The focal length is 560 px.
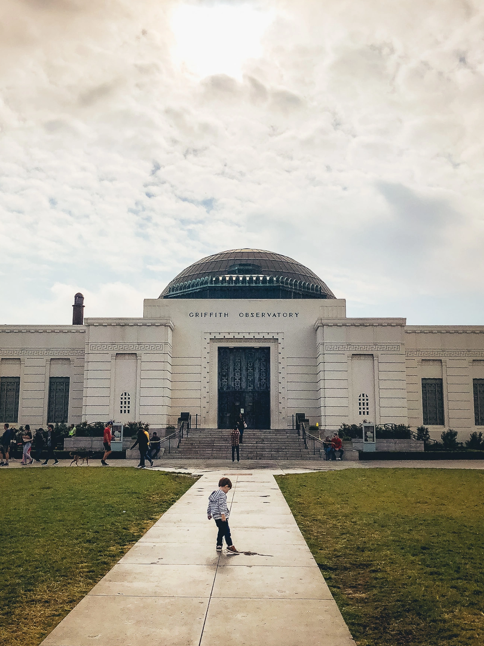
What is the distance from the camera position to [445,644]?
5.61 metres

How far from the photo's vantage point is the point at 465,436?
1311 inches

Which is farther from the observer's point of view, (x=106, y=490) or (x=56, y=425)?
(x=56, y=425)

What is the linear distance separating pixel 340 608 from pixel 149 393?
26.3m

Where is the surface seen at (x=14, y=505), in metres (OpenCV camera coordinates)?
(-5.32, 4.26, 13.13)

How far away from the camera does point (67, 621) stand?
6133 mm

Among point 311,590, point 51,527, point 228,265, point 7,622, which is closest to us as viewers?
point 7,622

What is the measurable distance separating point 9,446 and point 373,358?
19.8 meters

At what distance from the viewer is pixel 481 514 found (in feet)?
39.6

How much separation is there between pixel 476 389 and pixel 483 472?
46.2 feet

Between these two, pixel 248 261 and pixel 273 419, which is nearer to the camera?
pixel 273 419

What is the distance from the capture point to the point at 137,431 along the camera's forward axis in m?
29.0

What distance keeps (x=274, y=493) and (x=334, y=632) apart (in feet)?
31.5

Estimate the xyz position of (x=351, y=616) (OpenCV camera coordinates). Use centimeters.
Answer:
(125, 335, 637)

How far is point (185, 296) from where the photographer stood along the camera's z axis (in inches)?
1577

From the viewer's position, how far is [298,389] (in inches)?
1347

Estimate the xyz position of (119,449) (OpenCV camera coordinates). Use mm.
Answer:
(-5953, 6188, 27347)

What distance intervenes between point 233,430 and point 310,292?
17.8m

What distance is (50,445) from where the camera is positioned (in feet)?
82.1

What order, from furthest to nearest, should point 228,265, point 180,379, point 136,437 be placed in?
1. point 228,265
2. point 180,379
3. point 136,437

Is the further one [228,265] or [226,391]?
[228,265]

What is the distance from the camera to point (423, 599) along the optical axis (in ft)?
22.5

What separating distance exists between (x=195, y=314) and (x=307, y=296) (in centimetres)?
902
